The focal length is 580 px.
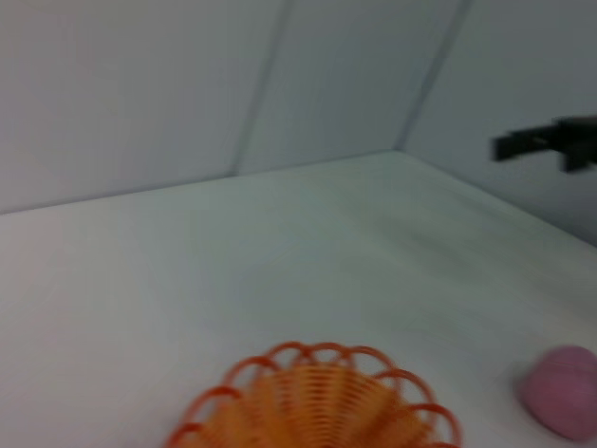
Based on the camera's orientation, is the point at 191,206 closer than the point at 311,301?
No

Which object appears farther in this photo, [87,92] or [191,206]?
[191,206]

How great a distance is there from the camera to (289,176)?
26.53 inches

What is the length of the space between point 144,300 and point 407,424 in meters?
0.188

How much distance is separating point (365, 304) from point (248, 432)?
20.1 cm

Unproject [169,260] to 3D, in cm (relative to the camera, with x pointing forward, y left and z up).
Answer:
(44.1, 9.9, -2.8)

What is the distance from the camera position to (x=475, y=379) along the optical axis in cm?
42.8

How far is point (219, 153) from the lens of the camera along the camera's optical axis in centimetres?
58.2

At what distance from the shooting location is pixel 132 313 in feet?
1.233

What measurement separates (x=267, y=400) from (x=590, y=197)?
0.633 meters

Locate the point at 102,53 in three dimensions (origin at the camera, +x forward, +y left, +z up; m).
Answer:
(0.420, 0.141, 0.123)

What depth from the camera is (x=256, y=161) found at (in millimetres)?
639

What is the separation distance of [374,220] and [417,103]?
31.2 centimetres

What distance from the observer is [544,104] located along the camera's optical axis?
786 mm

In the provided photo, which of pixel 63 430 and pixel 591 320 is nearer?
pixel 63 430

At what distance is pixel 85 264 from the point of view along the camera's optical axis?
0.406 m

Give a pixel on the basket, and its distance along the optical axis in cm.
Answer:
(314, 406), 32.3 cm

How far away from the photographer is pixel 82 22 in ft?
1.289
